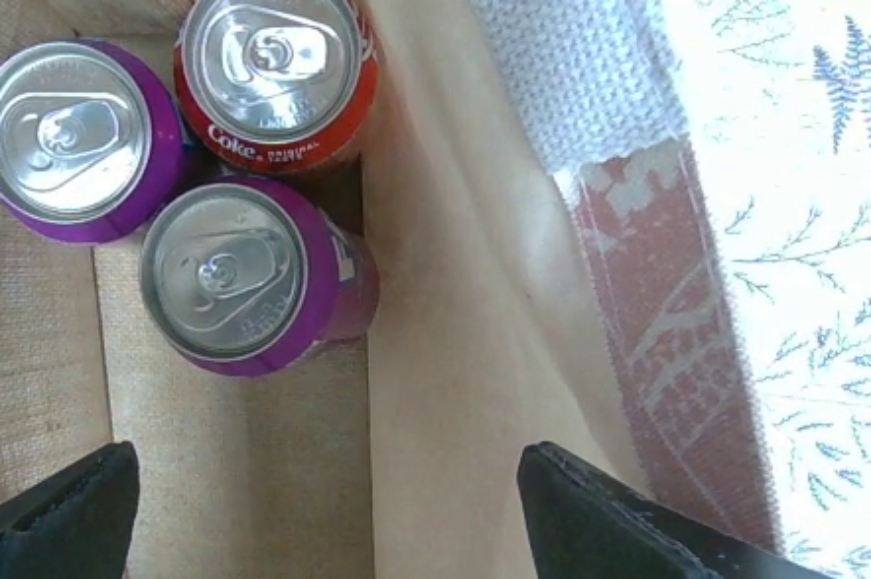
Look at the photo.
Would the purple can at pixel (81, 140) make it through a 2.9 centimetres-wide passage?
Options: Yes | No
No
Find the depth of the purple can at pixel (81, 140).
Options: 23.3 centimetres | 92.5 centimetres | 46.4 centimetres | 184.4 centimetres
23.3 centimetres
